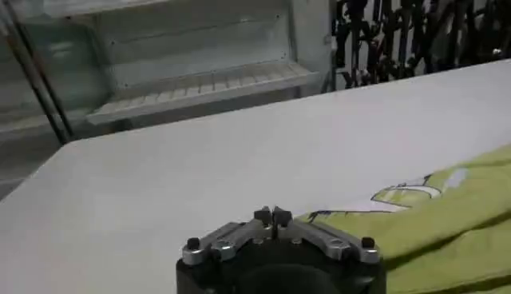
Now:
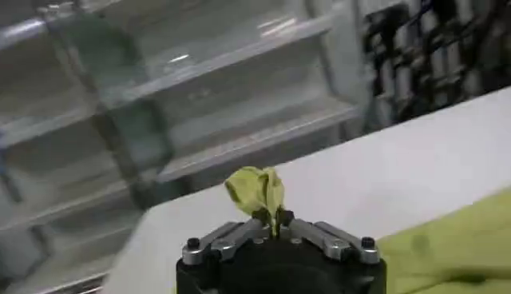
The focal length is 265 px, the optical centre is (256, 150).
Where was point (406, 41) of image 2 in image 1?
[373, 13]
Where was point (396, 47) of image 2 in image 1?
[363, 20]
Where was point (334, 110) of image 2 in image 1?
[294, 73]
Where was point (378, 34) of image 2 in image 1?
[346, 4]
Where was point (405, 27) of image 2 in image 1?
[373, 1]
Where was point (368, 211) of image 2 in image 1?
[318, 161]
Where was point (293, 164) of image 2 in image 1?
[244, 112]
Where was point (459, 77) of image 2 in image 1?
[411, 63]
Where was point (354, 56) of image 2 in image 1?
[320, 23]
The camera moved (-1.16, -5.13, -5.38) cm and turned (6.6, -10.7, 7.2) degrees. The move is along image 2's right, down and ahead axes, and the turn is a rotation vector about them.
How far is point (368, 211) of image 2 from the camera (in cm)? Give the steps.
In image 1: (318, 161)
Lens distortion: small
Corrected for the turn = (318, 161) rotated by (-6.6, 10.7, -7.2) degrees = (377, 182)
Parallax in y = 182 - 211 = -29 px
Pixels from centre = 182 - 150 = 32 px
Depth = (focal length * move down - pixels from centre * move ahead) / parallax = (265 * (-5.13) - 32 * (-5.38)) / (-29) = (-1359.45 - (-172.16)) / (-29) = -1187.29 / (-29) = 40.9 cm
